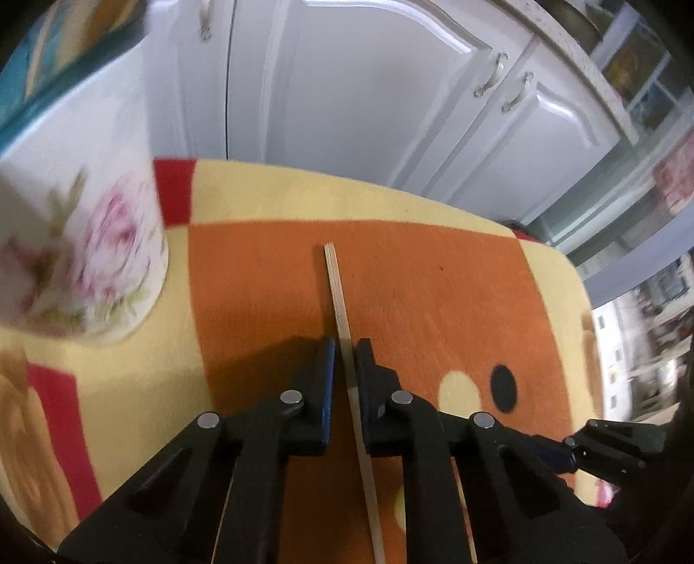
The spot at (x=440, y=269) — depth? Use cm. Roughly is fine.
Roughly 17 cm

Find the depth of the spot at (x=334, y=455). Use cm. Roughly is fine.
Roughly 11 cm

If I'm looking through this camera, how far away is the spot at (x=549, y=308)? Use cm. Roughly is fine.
Roughly 19 cm

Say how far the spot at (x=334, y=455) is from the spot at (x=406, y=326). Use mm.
Roughly 79 mm

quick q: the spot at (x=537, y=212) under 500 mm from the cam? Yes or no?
No

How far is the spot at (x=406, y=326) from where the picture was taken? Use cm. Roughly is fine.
Roughly 14 cm

